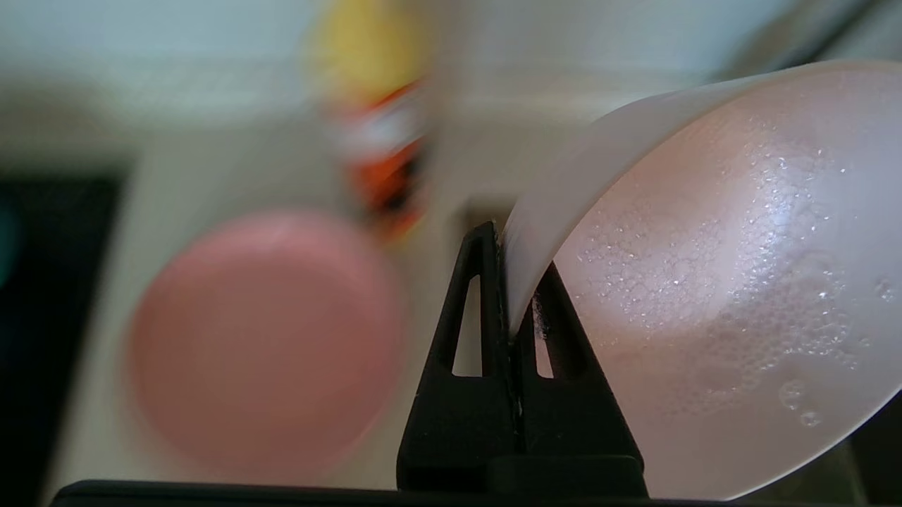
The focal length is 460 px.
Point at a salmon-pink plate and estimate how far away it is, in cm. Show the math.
Location: (261, 339)
Edge pixels: (126, 342), (401, 350)
Apparent span = √((401 − 126)² + (350 − 342)²) = 275 px
Real span ≈ 20.7 cm
Distance from the camera = focal length × real span ÷ apparent span = 460 × 20.7 ÷ 275 = 34.6 cm
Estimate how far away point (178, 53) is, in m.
0.40
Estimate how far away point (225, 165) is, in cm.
42.6
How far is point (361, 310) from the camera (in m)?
0.36
